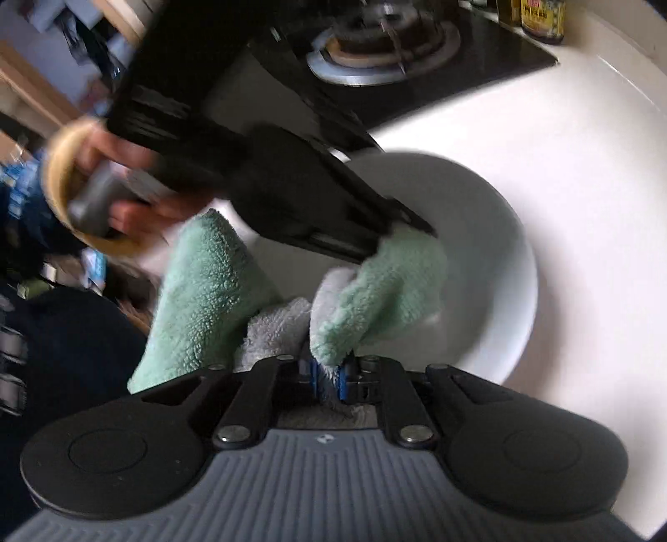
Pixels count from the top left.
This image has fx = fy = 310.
Between the surface at 422,161 and the surface at 409,9, the distance is 30 cm.
The depth of the surface at 502,189 is 25 cm.
The surface at 382,101 sits 32 cm from the camera.
Relative to the camera, the surface at 422,161 sits at a depth of 21 cm.
The surface at 332,387 appears at a camera distance of 10 cm.
Along the camera's viewing axis, the surface at 359,390 is 9 cm out.
